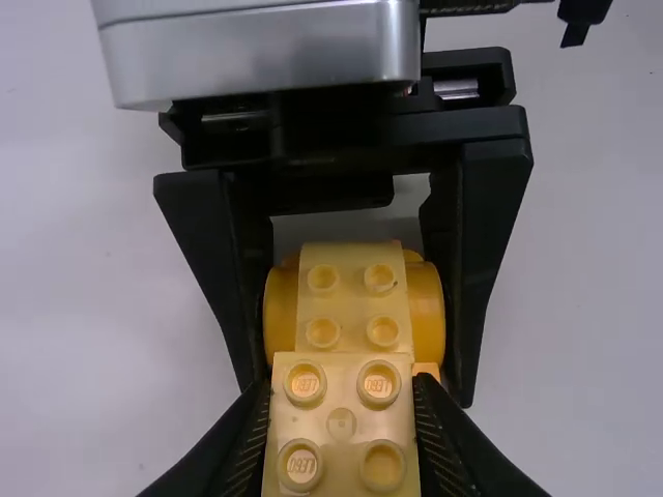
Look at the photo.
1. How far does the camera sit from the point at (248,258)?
11.8 cm
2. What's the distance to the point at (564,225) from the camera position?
17.5 cm
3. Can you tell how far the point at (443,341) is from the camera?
12.0 cm
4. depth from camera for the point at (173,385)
14.2 cm
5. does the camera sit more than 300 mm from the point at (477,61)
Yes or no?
No
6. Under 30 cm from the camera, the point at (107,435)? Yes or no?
Yes
